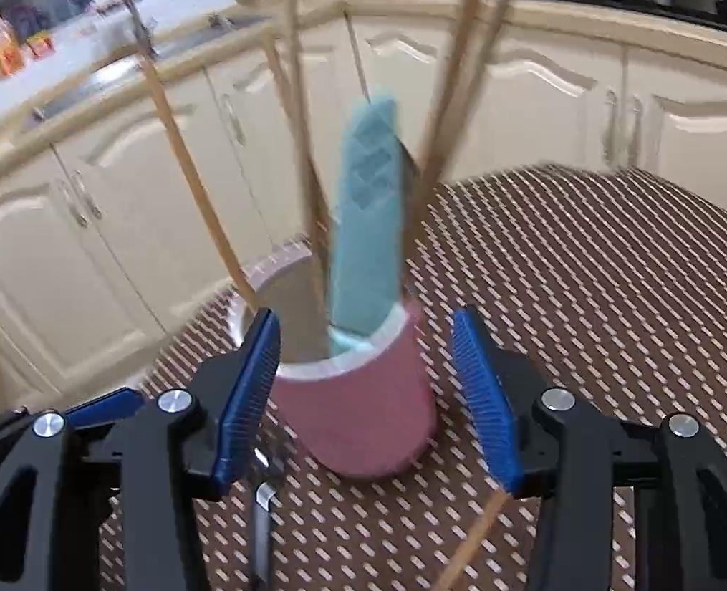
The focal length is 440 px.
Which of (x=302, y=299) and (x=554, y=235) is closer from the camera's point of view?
(x=302, y=299)

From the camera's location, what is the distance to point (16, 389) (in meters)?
1.042

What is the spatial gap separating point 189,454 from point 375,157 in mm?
119

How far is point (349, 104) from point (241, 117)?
13.17 inches

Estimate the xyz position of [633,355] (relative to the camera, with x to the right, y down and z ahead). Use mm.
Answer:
(170, 46, 244)

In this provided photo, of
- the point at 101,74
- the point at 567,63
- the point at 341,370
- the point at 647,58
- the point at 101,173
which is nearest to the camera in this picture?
the point at 341,370

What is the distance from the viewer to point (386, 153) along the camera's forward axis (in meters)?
0.152

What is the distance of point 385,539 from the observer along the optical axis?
0.210 meters

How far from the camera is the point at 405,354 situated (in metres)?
0.184

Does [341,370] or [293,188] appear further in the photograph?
[293,188]

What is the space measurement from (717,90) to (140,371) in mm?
1565

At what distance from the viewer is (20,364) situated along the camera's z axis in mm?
1019

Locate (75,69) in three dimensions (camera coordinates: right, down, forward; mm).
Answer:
(-1011, -719, 1141)

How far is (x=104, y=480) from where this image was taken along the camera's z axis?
0.231ft

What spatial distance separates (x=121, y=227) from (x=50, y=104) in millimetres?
553

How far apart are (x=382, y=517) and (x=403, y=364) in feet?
0.323

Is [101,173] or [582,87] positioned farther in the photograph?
[101,173]

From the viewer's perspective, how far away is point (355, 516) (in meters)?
0.222

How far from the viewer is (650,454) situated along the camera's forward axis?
0.069m

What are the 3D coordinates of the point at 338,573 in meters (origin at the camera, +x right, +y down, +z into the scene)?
(-0.013, 0.149, 0.200)

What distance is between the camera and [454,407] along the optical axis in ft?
0.845

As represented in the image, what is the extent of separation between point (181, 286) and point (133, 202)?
0.298 meters

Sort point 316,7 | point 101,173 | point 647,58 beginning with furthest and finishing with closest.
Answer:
1. point 316,7
2. point 101,173
3. point 647,58
